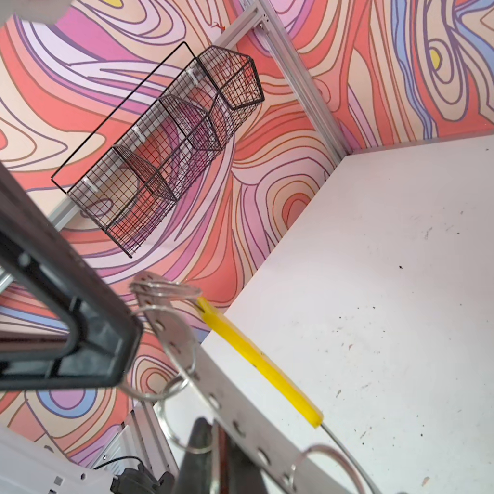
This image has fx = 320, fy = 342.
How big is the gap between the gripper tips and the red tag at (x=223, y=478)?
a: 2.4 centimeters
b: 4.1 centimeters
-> a: 2.4 centimeters
